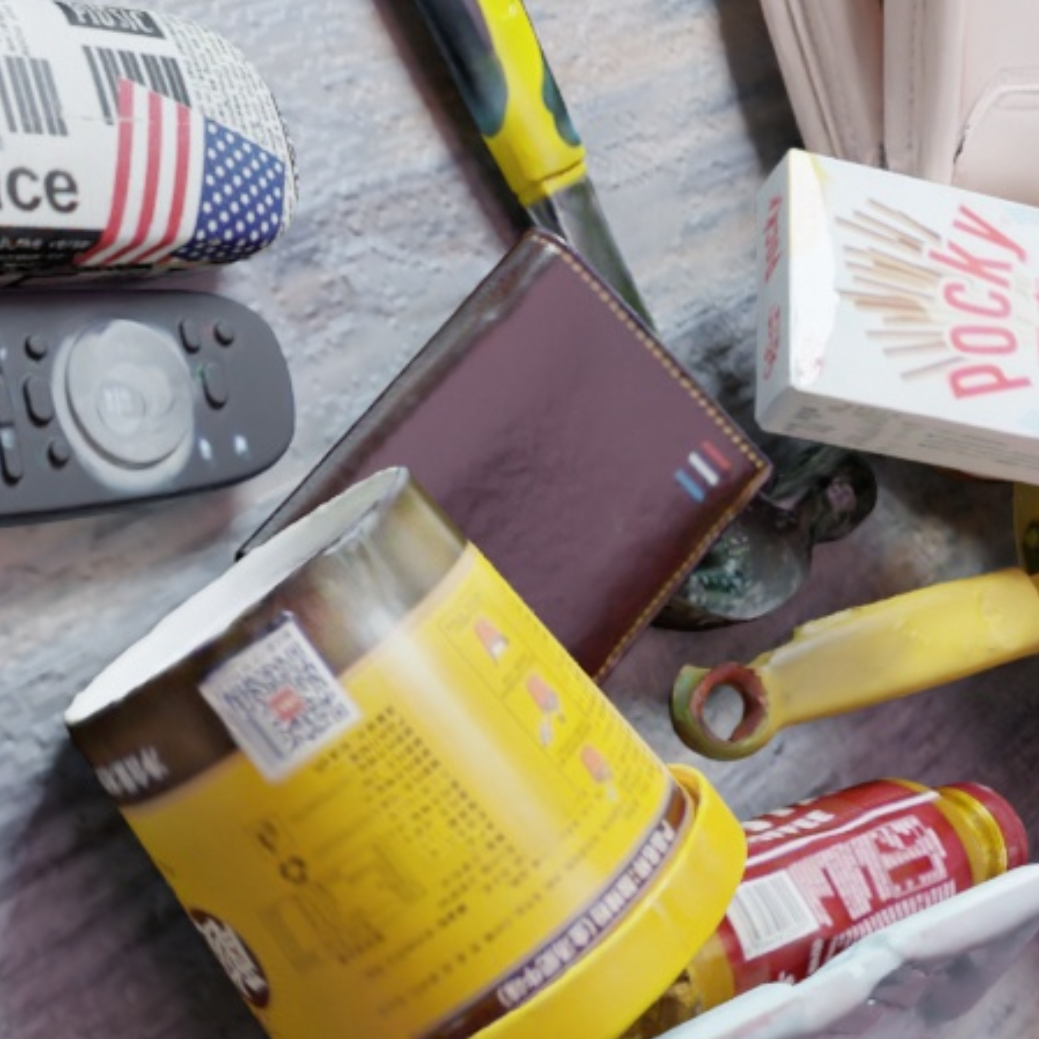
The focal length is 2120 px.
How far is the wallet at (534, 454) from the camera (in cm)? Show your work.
Edges: (542, 230), (240, 560)
Real size ≈ 11.6 cm
Size in pixels = √((542 - 240)² + (560 - 230)²) = 447 px
Distance = focal length × real size / size in pixels = 2120 × 11.6 / 447 = 55.0 cm
